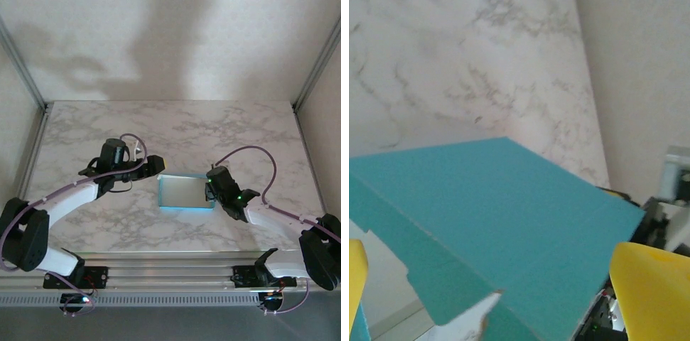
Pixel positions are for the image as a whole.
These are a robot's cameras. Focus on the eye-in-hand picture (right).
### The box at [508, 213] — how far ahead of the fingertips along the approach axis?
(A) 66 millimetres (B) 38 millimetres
A

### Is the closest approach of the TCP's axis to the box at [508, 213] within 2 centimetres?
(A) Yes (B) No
B

